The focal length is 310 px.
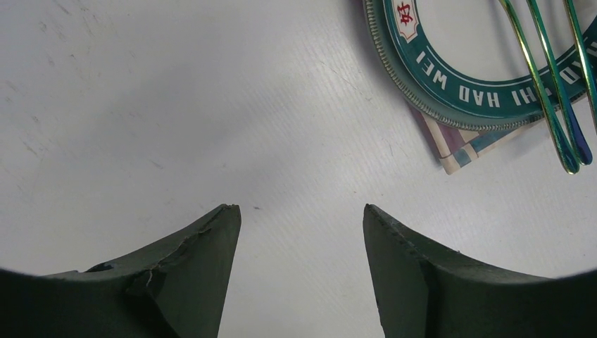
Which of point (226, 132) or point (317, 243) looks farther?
point (317, 243)

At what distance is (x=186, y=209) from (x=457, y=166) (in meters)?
0.24

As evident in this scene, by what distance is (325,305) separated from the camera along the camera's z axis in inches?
12.59

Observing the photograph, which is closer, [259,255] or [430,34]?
[430,34]

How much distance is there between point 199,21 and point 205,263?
0.623 feet

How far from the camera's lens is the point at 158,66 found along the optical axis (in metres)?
0.23

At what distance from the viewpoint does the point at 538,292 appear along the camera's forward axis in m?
0.04

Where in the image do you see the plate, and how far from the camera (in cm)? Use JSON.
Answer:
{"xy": [450, 88], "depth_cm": 22.3}

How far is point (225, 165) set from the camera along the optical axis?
259 mm

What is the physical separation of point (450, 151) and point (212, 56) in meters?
0.21

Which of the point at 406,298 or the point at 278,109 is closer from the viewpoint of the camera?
the point at 406,298

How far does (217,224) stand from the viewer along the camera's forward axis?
0.370 ft

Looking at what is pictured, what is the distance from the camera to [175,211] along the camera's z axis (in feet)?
0.88

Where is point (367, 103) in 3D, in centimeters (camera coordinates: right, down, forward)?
(5.3, -5.6, 25.3)

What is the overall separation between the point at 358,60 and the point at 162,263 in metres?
0.21

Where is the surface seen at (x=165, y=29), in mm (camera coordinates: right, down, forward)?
(-100, -103, 221)

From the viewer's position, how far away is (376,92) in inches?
9.84

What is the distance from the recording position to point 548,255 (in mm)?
323
